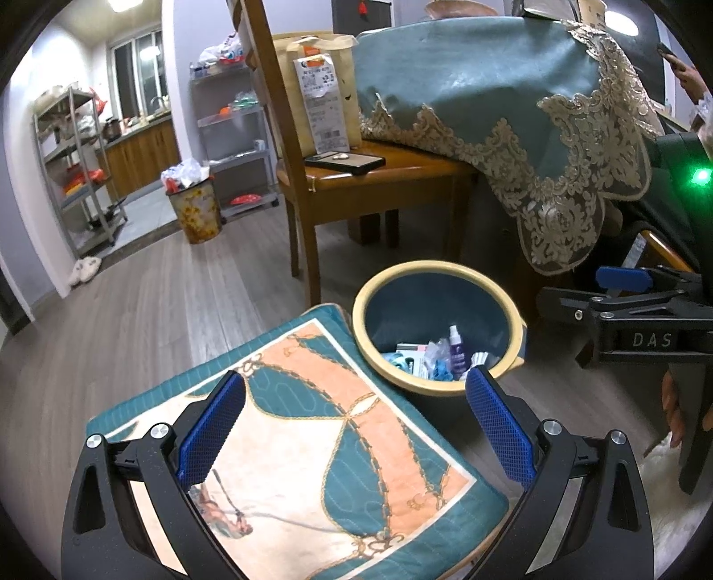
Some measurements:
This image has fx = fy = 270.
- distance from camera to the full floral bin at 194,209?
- 105.4 cm.
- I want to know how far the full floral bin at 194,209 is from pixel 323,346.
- 106.7 cm.
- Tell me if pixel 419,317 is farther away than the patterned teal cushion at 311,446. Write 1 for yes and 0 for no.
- 1
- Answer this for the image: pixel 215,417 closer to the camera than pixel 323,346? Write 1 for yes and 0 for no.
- 1
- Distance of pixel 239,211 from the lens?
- 131.8 cm.
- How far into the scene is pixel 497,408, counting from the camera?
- 8.4 cm.
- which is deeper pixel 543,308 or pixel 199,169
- Pixel 199,169.
